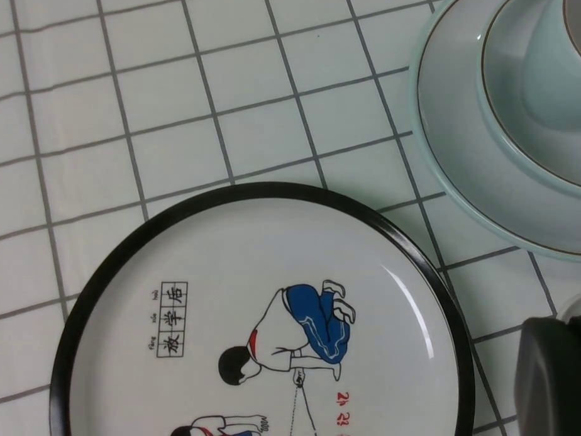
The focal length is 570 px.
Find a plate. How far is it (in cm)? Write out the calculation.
Pixel: (265, 320)
Opposite edges: (73, 309), (456, 309)
Apparent size = 456 − 73 = 383 px
Real size ≈ 17.7 cm
Distance from the camera = focal length × real size ÷ apparent size = 570 × 17.7 ÷ 383 = 26.3 cm
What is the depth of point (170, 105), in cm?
31.6
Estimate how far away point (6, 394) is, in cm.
26.7
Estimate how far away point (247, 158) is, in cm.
31.0
